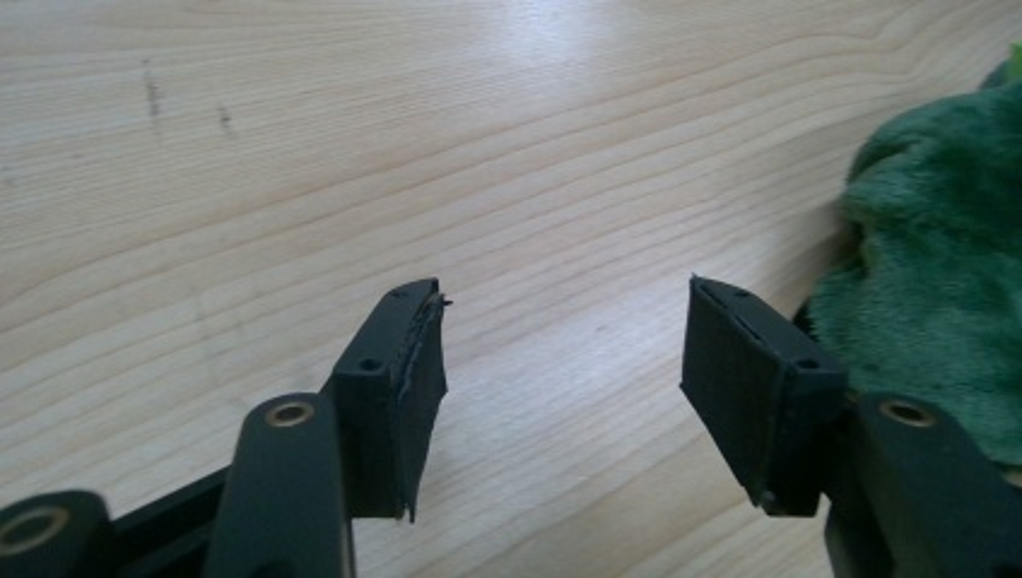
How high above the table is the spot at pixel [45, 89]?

0 mm

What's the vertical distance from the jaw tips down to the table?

41 mm

